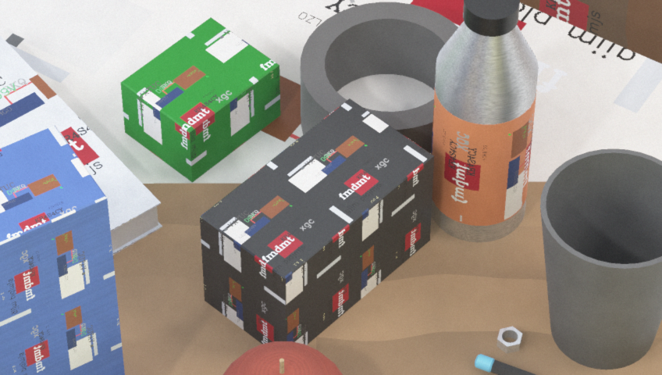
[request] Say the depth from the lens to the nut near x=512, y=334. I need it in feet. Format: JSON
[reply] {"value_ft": 4.6}
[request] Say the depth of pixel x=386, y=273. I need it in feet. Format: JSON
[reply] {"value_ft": 4.7}
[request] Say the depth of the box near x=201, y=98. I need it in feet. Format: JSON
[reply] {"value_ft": 4.8}
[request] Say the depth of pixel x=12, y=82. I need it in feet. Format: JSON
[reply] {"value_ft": 4.9}
